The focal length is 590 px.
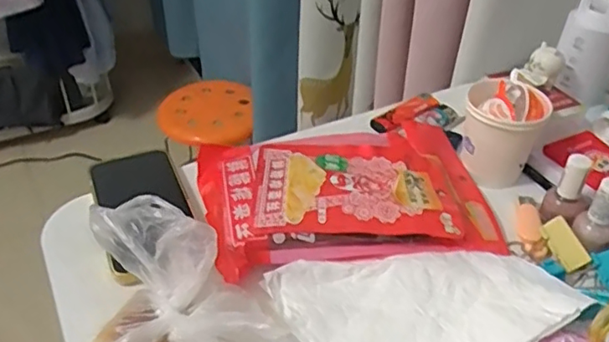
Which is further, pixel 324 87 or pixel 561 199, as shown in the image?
pixel 324 87

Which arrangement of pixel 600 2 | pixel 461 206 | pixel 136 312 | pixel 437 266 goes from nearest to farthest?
pixel 136 312 < pixel 437 266 < pixel 461 206 < pixel 600 2

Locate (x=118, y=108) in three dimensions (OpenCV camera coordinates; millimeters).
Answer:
(-607, -205, 1937)

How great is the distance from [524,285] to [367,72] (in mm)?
515

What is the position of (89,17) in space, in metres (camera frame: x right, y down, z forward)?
(-0.612, -0.436, 1.687)

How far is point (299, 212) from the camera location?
45.7 cm

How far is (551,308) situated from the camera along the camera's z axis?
395 millimetres

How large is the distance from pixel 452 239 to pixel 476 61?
26.5 centimetres

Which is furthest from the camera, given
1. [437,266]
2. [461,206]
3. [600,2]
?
[600,2]

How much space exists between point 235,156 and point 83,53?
130.0cm

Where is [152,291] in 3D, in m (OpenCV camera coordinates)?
(-0.101, 0.080, 0.395)

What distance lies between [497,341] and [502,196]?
176 millimetres

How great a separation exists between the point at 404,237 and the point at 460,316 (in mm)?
72

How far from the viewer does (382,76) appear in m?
0.848

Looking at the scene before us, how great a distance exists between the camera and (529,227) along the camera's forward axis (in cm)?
47.4

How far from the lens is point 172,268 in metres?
0.401

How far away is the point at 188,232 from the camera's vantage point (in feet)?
1.278

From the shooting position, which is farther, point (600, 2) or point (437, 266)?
point (600, 2)

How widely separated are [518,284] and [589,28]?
10.75 inches

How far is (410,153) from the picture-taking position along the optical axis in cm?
53.5

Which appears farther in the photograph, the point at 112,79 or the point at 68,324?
the point at 112,79

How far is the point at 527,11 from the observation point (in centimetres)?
60.2

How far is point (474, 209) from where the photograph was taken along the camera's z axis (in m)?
0.491
